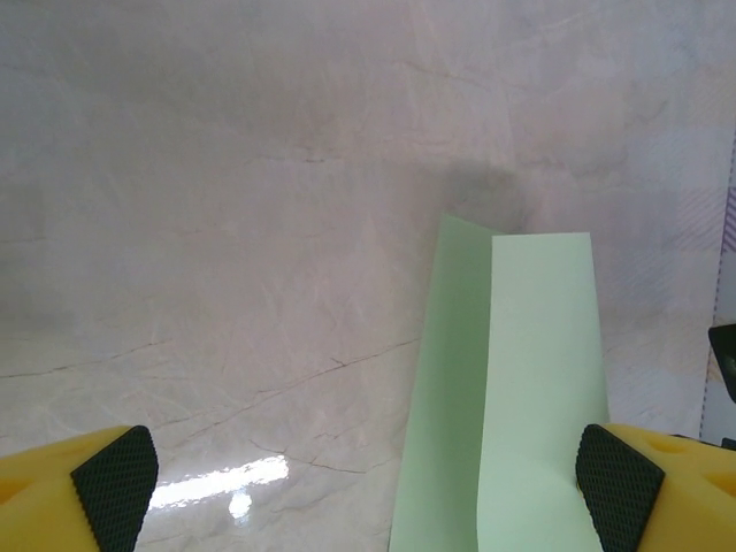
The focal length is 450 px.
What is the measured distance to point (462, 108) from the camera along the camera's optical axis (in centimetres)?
21.5

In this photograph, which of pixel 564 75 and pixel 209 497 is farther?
pixel 564 75

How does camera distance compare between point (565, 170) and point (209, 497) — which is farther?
point (565, 170)

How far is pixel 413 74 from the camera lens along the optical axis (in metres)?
0.19

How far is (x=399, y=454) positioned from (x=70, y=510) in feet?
0.52

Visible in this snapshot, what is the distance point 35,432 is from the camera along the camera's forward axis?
0.12 metres

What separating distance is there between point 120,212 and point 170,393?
56 mm

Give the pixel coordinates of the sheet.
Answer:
[529,392]

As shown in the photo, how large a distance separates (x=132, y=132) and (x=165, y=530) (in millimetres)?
122

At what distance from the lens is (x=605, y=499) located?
8.4cm

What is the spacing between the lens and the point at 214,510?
0.15 metres

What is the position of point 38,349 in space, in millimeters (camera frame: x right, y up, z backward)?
(-84, -19, -116)

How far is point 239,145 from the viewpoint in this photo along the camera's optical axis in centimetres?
14.6

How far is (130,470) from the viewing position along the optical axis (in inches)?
3.32

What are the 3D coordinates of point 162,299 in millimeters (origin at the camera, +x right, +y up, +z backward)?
(-60, -7, -135)

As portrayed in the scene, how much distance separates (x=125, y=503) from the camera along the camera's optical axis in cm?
8.3

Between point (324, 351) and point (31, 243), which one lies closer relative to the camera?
point (31, 243)

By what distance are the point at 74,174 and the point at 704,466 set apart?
14.9 centimetres
